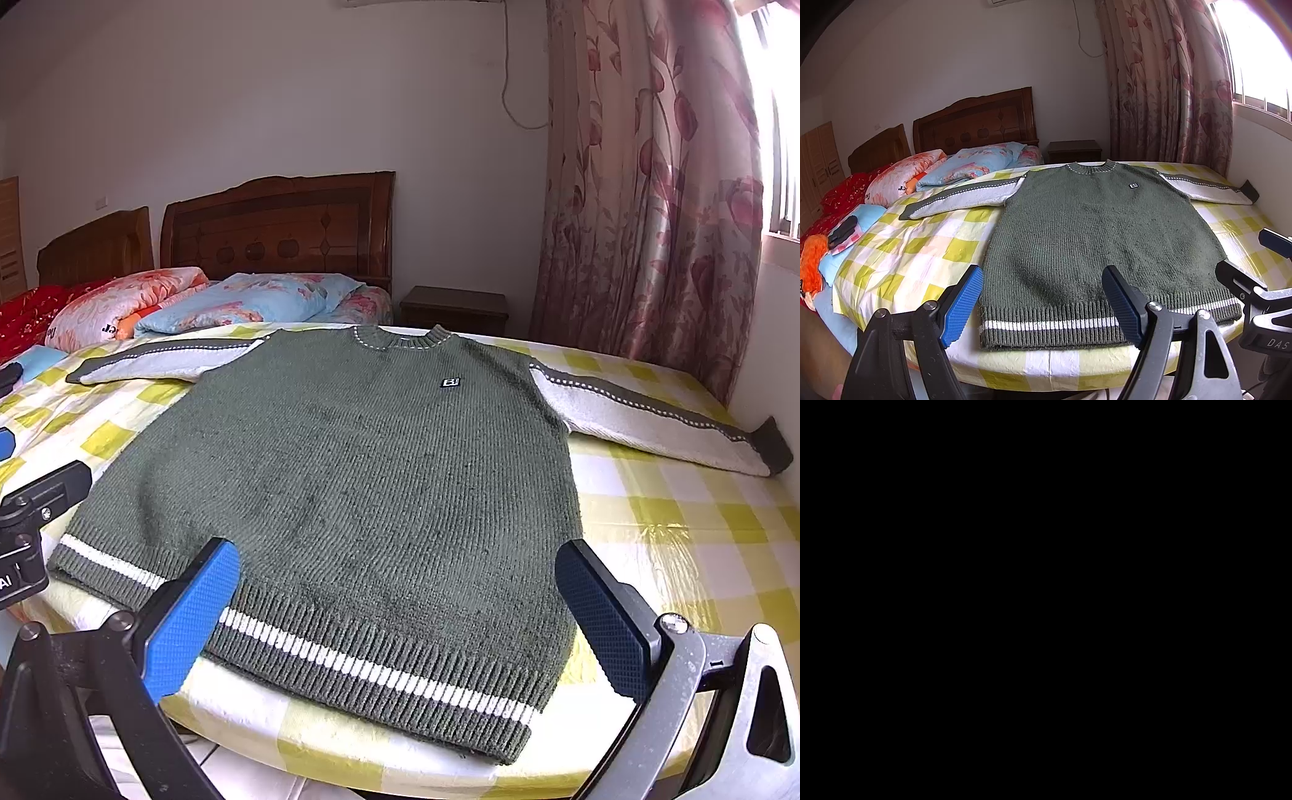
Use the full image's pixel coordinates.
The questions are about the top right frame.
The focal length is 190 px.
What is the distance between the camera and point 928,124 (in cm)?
168.4

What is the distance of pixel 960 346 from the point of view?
0.167 meters

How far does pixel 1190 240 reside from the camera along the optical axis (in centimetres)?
23.8

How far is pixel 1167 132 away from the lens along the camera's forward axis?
660 mm

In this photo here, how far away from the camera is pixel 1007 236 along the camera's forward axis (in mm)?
309

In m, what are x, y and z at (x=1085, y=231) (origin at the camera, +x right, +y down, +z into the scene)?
(0.068, 0.027, 0.300)

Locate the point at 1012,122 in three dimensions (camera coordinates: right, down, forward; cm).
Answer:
(-29.1, -89.1, 164.8)

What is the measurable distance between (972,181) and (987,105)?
145.4 centimetres

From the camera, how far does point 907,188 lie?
0.974 metres

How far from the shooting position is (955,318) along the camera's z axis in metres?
0.070

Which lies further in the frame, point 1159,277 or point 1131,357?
point 1159,277

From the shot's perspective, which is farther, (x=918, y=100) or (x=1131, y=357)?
(x=918, y=100)

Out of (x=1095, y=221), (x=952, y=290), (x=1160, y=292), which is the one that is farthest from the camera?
(x=1095, y=221)

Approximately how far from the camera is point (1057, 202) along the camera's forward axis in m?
0.380

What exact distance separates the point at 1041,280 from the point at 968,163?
1.012m

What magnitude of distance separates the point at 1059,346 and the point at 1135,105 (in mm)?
1325

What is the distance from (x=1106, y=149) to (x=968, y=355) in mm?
1984
